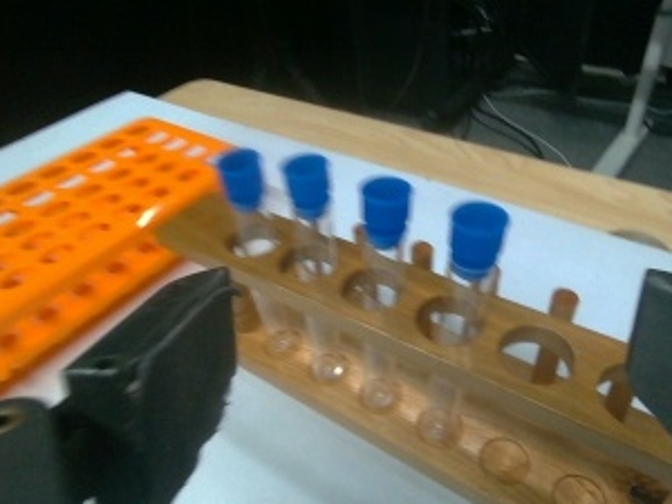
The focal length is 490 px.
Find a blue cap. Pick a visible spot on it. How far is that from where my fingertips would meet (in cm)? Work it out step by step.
Where the fingertips would meet: pixel (420, 296), depth ≈ 11.2 cm
Blue cap: pixel (384, 191), depth ≈ 14.9 cm
Forward = object depth − fingertip depth = 14.9 − 11.2 = 3.7 cm
Right of the fingertips ≈ -0.8 cm
Down from the fingertips ≈ -3.0 cm
Straight-line distance = √(forward² + right² + down²) = √(3.7² + (-0.8)² + (-3.0)²) = 4.8 cm
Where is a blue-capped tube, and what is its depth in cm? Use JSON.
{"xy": [480, 218], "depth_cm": 13.6}
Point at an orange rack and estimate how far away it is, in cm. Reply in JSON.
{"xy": [32, 258], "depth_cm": 26.3}
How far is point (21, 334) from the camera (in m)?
0.257
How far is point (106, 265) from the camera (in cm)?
27.3
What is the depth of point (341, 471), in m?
0.214
